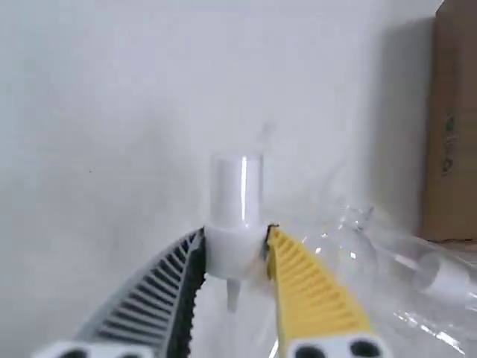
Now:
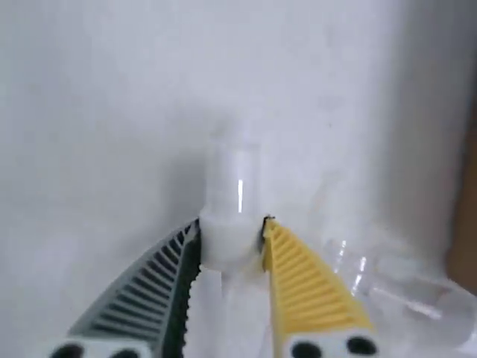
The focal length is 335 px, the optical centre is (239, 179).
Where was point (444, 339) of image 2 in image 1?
[424, 289]
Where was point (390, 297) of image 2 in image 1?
[381, 252]
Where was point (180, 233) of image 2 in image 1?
on the gripper
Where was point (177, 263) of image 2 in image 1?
on the gripper
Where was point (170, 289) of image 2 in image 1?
on the gripper
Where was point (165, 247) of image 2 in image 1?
on the gripper
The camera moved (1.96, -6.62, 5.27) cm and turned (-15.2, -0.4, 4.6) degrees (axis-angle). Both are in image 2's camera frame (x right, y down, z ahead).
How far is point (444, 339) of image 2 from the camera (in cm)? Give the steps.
Match in image 1: (424, 289)
Lens distortion: small
Without the rotation = (424, 289) rotated by (15.2, 0.4, -4.6) degrees = (423, 182)
Parallax in y = 182 - 339 = -157 px
Pixels from centre = 182 - 179 = 3 px
Depth = (focal length × move down - pixels from centre × move ahead) / parallax = (335 × (-6.62) - 3 × 5.27) / (-157) = (-2217.7 - 15.81) / (-157) = -2233.51 / (-157) = 14.2 cm
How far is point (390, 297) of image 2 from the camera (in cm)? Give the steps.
Match in image 1: (381, 252)
Lens distortion: small
Without the rotation = (381, 252) rotated by (15.2, 0.4, -4.6) degrees = (383, 151)
Parallax in y = 151 - 297 = -146 px
Pixels from centre = 151 - 179 = -28 px
Depth = (focal length × move down - pixels from centre × move ahead) / parallax = (335 × (-6.62) - (-28) × 5.27) / (-146) = (-2217.7 - (-147.56)) / (-146) = -2070.14 / (-146) = 14.2 cm
